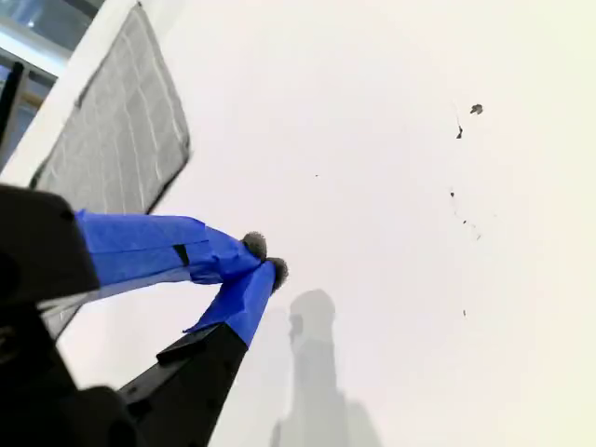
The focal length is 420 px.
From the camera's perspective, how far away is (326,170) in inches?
6.95

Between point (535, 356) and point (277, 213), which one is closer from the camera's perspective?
point (535, 356)

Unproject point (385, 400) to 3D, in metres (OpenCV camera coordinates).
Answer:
(0.025, 0.053, 0.125)

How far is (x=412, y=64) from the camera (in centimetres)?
16.3

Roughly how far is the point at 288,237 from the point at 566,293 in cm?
10.4

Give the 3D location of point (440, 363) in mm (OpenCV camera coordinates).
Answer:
(39, 39, 118)

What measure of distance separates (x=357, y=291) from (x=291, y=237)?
0.043 metres

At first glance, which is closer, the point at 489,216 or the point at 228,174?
the point at 489,216

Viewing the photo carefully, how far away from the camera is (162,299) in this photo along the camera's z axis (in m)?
0.229

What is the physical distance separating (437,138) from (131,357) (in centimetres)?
19.3

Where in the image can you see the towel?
(122, 140)

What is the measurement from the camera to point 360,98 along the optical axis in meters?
0.177

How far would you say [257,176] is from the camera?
21.1cm

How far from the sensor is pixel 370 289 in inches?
5.60

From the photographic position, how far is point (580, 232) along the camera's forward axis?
10.4 centimetres

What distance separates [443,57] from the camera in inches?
6.01

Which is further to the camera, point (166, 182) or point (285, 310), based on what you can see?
point (166, 182)

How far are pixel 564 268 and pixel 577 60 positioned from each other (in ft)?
0.197
